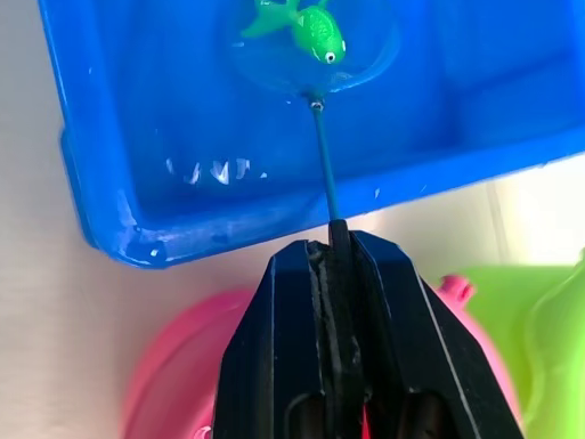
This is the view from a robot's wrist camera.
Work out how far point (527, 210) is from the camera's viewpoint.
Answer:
10.8 inches
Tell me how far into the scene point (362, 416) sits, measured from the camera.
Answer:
2.4 inches
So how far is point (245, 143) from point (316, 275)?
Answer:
4.3 inches
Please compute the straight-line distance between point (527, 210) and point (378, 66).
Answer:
6.1 inches
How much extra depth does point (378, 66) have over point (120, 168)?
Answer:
3.2 inches
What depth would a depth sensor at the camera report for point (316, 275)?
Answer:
3.1 inches
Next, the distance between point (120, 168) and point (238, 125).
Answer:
3.2 inches
